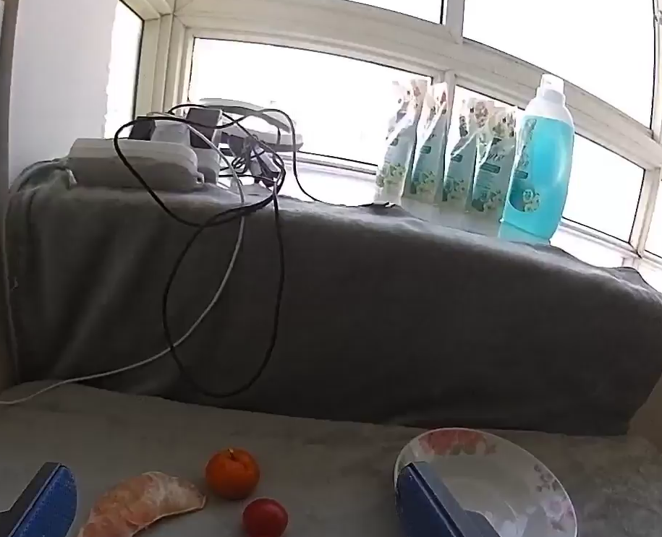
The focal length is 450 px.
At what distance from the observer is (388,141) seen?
0.794 m

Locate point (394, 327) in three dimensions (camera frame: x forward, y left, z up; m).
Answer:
(0.430, -0.063, -0.056)

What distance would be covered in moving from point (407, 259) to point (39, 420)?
36.8cm

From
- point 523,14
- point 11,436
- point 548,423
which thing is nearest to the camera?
point 11,436

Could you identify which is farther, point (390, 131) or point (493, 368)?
point (390, 131)

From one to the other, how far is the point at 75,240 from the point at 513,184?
75.7 cm

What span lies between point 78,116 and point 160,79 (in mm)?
547

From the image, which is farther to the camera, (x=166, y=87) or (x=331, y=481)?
(x=166, y=87)

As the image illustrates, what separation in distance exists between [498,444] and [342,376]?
0.174 metres

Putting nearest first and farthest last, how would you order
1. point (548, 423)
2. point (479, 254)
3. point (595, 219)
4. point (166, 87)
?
point (479, 254) → point (548, 423) → point (166, 87) → point (595, 219)

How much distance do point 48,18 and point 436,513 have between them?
522mm

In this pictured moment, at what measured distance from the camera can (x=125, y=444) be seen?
0.322 meters

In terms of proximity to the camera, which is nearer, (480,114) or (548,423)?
(548,423)

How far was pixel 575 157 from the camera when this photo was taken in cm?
127.2

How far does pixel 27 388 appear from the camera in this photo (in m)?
0.350

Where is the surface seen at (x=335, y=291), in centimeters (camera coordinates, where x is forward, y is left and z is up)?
(40.9, -0.4, -2.1)

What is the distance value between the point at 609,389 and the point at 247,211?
1.672ft

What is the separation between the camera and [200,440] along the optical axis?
35.2 centimetres

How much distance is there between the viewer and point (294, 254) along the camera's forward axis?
39.2 cm

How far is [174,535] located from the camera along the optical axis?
252 mm

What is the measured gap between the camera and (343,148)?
114.8 centimetres

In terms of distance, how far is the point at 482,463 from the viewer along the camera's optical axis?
382 millimetres

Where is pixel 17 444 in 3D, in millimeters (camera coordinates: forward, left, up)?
(280, 257, -141)
